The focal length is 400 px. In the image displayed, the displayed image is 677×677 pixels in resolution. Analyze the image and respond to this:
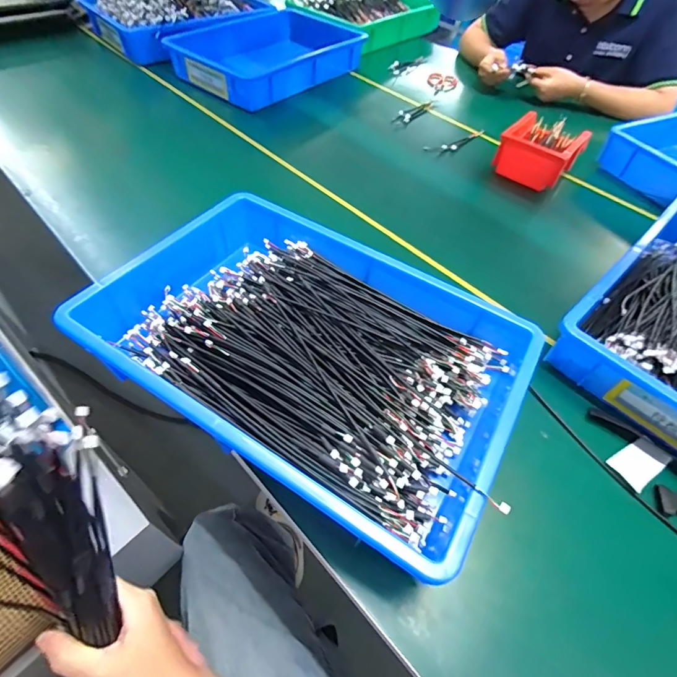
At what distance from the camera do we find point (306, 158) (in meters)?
0.98

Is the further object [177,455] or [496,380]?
[177,455]

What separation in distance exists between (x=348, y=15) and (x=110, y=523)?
138.7cm

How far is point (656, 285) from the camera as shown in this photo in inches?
21.43

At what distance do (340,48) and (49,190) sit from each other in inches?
42.48

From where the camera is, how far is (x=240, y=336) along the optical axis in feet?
1.42

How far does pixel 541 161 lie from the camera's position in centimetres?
72.4

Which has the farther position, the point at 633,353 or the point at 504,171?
the point at 504,171

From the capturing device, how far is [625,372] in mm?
431

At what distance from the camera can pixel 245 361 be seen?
1.361ft

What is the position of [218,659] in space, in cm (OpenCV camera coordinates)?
(-14.5, 38.9, 47.9)

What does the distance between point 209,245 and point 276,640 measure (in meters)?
0.50

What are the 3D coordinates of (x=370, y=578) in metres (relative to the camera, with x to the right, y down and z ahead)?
(0.028, 0.210, 0.346)

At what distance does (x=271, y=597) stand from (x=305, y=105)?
0.99 metres

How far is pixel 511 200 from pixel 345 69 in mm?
532

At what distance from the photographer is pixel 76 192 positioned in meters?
1.31

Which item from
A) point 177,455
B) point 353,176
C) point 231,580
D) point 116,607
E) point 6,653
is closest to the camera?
point 116,607

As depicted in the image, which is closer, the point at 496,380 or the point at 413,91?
the point at 496,380

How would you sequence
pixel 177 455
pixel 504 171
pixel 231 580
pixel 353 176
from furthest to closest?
pixel 177 455
pixel 353 176
pixel 504 171
pixel 231 580

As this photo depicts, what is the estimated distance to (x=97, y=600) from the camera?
0.27 metres

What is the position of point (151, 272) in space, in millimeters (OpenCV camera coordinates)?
(-227, -80, 482)

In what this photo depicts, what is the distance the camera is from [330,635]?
0.55 meters

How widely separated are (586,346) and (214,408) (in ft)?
1.33
